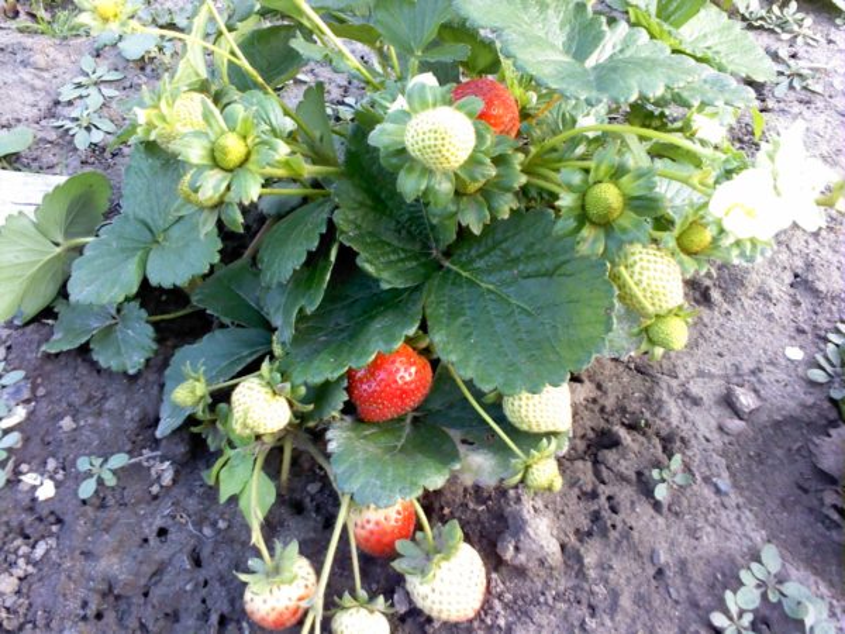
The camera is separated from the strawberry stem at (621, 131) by 15.9in.
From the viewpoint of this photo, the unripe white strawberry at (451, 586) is 16.3in away.
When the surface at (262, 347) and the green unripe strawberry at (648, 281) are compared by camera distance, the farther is the surface at (262, 347).
